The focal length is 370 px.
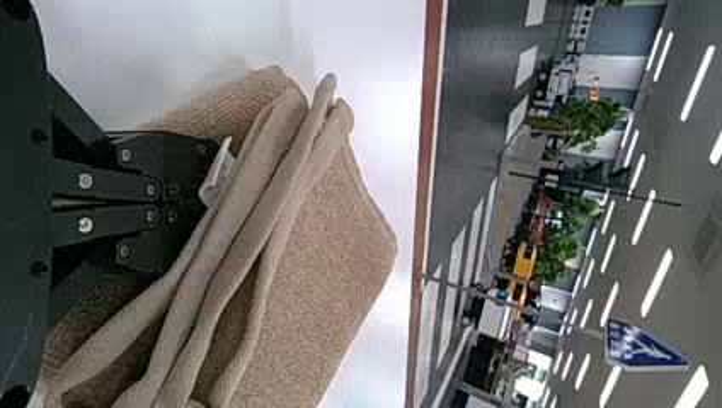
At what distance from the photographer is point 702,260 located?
4.539 meters

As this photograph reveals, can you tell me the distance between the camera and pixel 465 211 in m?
4.225
